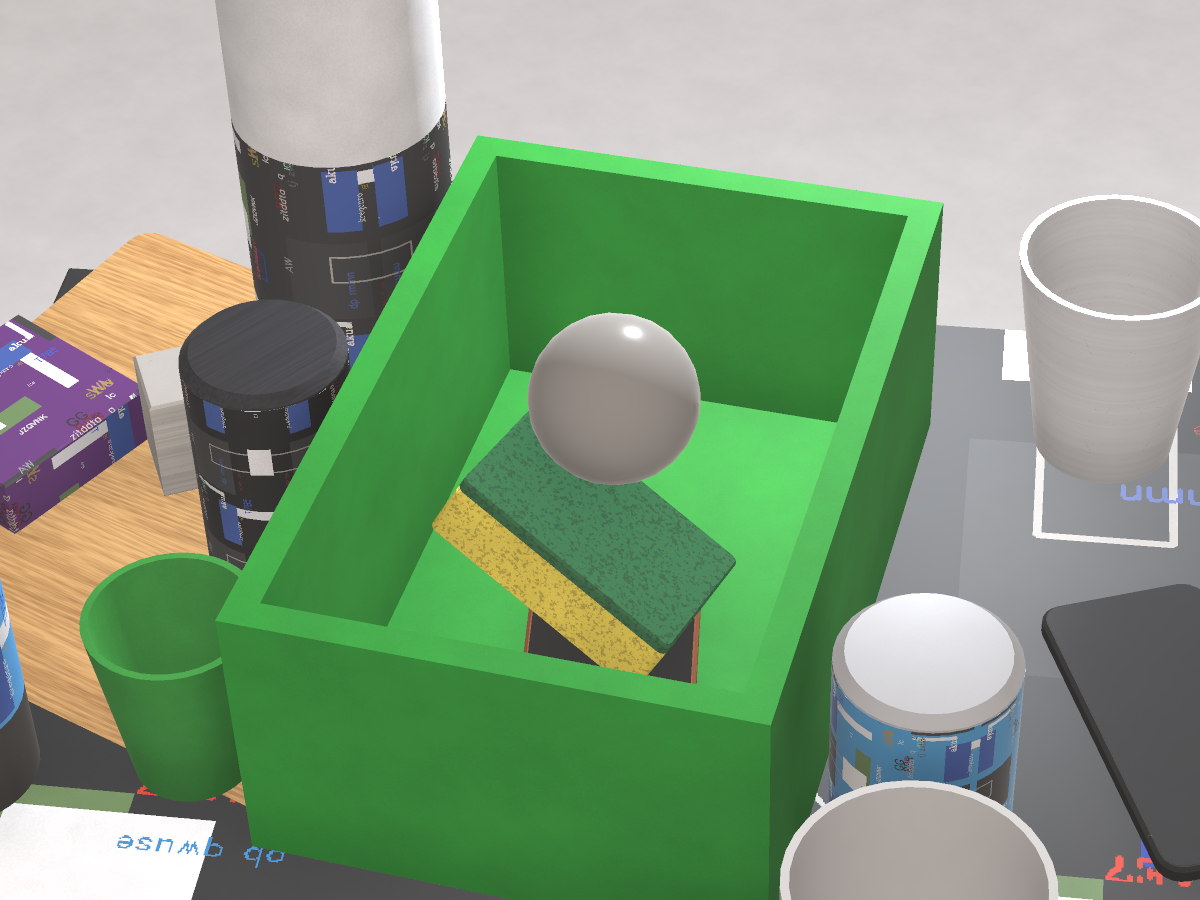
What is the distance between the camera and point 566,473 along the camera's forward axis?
3.751ft

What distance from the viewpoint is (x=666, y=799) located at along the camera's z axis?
102.0 centimetres

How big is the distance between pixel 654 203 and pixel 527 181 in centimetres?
5.5

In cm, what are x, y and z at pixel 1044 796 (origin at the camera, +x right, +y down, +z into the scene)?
(16.9, 13.2, 111.2)

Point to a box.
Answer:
(57, 420)

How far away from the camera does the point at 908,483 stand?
123.4cm

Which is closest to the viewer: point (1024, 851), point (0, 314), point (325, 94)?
point (1024, 851)

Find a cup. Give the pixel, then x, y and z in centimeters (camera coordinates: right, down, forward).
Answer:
(1103, 360), at (20.4, -3.6, 118.7)

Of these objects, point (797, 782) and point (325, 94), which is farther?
point (325, 94)

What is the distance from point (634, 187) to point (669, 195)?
0.050 feet

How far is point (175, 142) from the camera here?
2864mm

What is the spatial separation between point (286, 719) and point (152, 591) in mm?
99

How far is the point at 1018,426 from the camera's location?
127.1 centimetres

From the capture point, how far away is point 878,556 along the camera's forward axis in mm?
1178

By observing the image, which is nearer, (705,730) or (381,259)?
(705,730)

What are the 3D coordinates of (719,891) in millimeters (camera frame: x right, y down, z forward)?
(43, 158, 1045)

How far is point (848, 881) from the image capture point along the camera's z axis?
100.2 cm

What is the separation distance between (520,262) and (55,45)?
1.843m

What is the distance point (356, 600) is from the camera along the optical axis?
1.141m
